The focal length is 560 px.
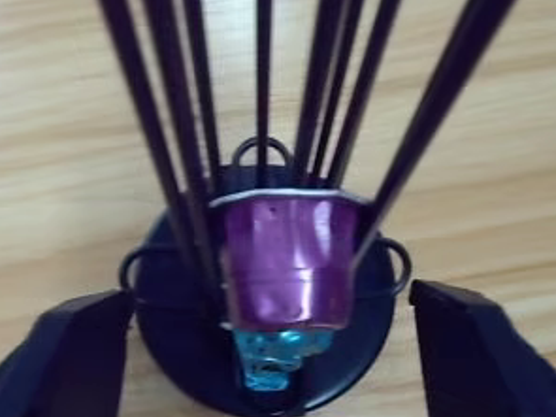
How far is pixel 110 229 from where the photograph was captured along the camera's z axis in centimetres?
24.9

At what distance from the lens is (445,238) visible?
254mm

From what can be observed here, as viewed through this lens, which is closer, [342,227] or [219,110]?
[342,227]

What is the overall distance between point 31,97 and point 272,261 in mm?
211

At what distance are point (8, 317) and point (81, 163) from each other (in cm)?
7.6

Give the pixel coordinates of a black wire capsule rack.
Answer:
[264,355]

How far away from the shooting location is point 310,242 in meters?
0.105

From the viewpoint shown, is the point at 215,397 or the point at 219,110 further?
the point at 219,110

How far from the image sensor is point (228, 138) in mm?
270

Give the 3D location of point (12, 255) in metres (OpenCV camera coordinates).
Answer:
(-0.115, 0.020, 0.241)

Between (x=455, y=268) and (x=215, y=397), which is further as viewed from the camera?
(x=455, y=268)

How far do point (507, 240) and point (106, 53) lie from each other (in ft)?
0.673

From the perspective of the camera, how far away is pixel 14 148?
262mm

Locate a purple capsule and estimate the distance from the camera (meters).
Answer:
[289, 257], 0.104 meters

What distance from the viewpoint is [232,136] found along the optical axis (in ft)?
0.886

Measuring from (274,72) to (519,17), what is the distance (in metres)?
0.125

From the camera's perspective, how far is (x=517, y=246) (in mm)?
254

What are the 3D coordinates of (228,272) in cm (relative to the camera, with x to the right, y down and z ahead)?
(-1.0, 1.2, 11.0)

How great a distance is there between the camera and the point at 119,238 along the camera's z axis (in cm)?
24.7
